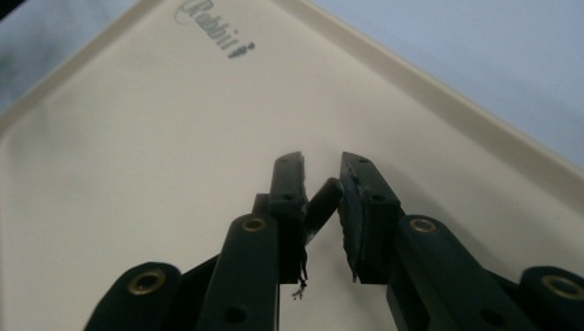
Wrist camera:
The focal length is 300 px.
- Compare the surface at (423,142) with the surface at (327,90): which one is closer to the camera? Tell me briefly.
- The surface at (423,142) is the nearer one.
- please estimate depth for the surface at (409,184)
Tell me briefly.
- 130 mm or so.
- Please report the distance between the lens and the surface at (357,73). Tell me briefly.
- 163 mm.
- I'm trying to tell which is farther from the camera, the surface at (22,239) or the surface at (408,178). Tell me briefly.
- The surface at (22,239) lies farther out.
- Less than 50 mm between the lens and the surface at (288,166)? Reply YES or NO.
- NO
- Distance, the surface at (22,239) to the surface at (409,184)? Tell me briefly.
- Looks like 244 mm.
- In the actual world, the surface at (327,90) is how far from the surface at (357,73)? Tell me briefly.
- Approximately 18 mm.
